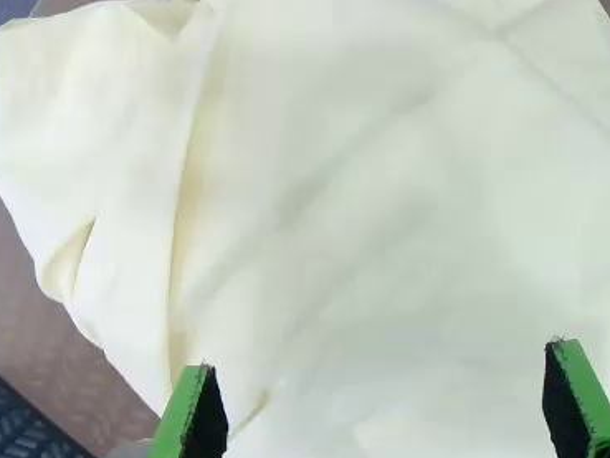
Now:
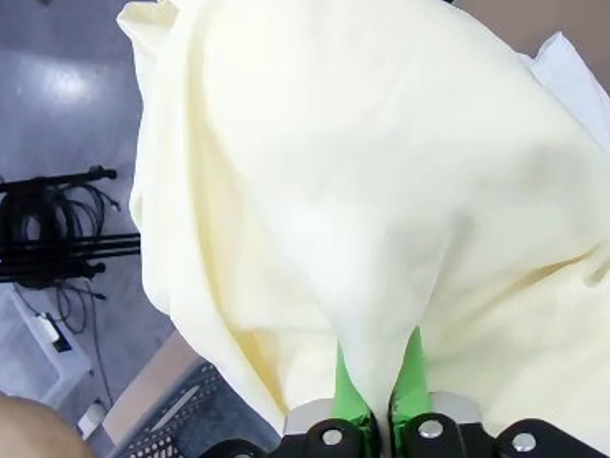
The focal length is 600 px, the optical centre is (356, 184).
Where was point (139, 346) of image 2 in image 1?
out of view
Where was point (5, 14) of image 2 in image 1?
out of view
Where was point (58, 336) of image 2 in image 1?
out of view
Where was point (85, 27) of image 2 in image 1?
out of view
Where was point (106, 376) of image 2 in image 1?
out of view
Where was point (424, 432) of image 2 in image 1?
on the gripper
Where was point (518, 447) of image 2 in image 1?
on the gripper
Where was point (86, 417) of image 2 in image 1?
out of view
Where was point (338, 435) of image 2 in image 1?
on the gripper
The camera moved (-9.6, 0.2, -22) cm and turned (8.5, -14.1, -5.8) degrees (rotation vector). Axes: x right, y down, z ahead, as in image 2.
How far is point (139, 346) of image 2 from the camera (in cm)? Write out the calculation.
In image 1: out of view, so can't triangulate
Estimated depth ~ 169.7 cm
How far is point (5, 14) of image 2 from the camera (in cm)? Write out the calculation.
In image 1: out of view, so can't triangulate
Estimated depth ~ 192.1 cm
